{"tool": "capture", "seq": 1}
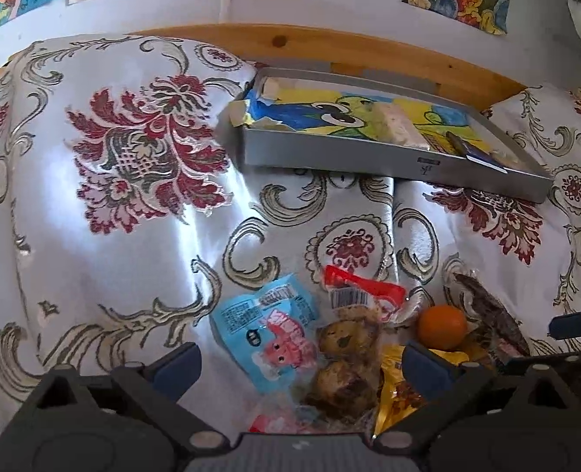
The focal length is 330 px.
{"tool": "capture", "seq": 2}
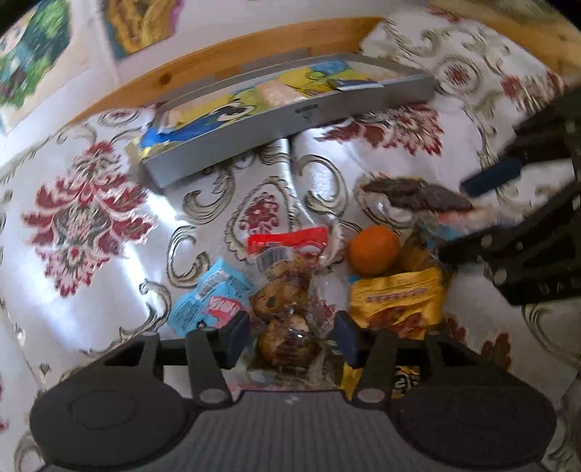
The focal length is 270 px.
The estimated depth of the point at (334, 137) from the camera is 245 mm.
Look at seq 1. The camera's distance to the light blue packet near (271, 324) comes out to 194 mm.
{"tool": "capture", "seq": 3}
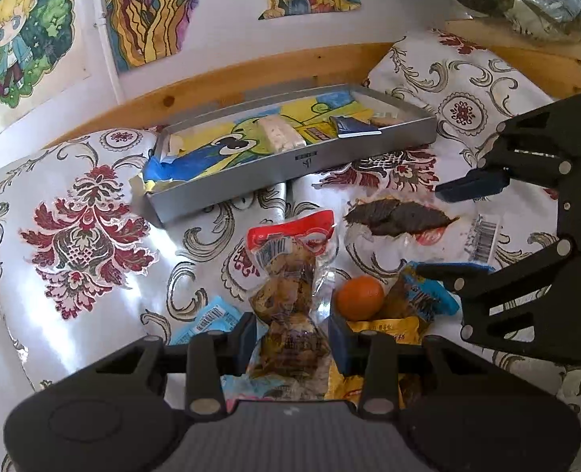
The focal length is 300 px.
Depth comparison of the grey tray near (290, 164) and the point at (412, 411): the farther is the grey tray near (290, 164).
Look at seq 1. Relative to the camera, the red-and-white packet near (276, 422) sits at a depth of 142 mm.
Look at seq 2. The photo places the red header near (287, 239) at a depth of 192 mm.
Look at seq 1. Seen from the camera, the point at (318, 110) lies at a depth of 413 mm.
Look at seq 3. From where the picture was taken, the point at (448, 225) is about 178 mm away.
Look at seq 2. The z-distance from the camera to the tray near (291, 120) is 247 mm.
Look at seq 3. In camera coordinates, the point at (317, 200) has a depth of 287 mm.
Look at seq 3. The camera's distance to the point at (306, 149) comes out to 297 mm.
